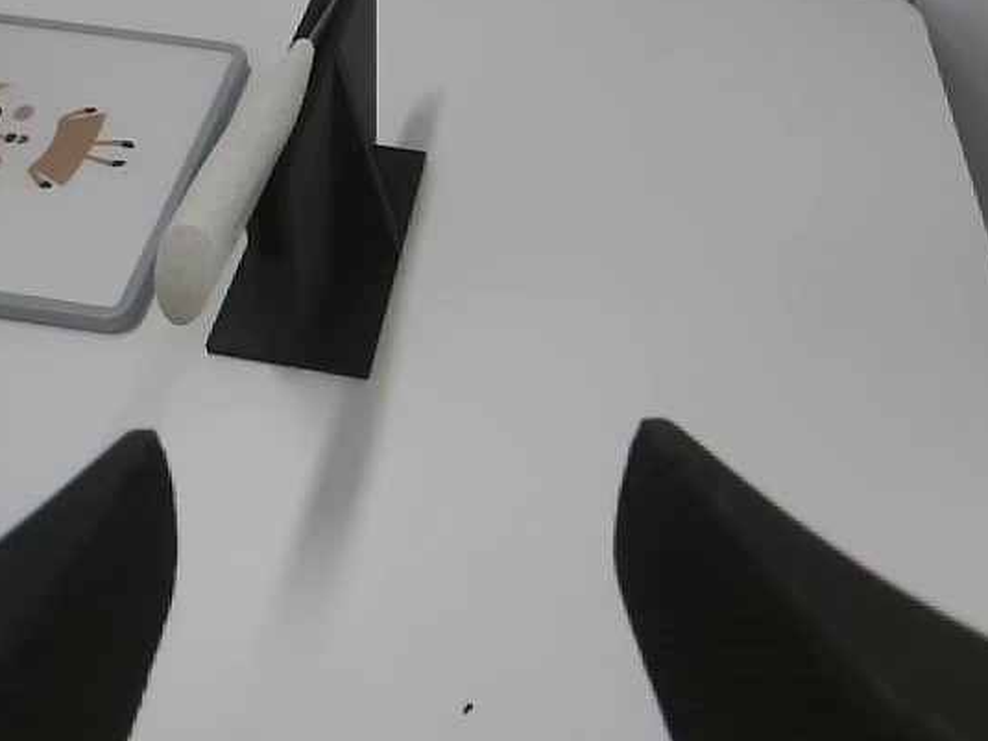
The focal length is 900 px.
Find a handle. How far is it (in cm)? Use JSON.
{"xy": [228, 178], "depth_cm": 28.6}
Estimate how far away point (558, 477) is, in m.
0.388
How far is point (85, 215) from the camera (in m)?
0.470
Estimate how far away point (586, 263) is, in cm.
46.4
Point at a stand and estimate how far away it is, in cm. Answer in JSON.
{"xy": [325, 254], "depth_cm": 41.8}
